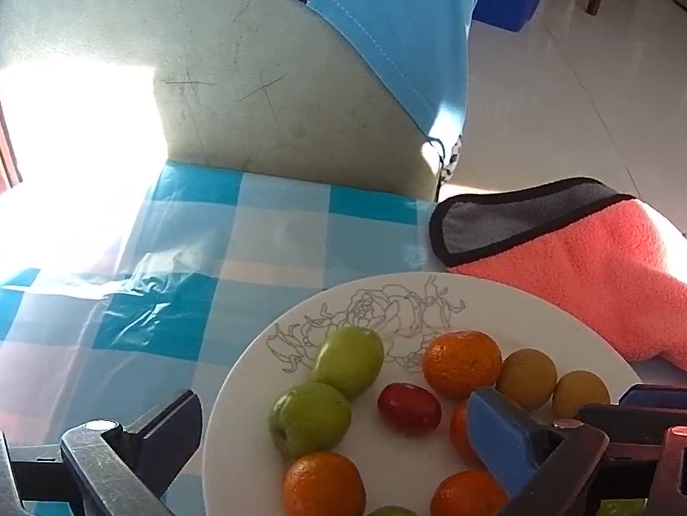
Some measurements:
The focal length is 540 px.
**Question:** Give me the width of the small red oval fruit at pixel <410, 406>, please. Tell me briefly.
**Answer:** 28 mm wide.

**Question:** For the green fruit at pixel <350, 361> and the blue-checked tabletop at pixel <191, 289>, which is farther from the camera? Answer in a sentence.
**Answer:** It's the blue-checked tabletop.

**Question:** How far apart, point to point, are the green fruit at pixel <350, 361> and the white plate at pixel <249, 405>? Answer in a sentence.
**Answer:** My estimate is 46 mm.

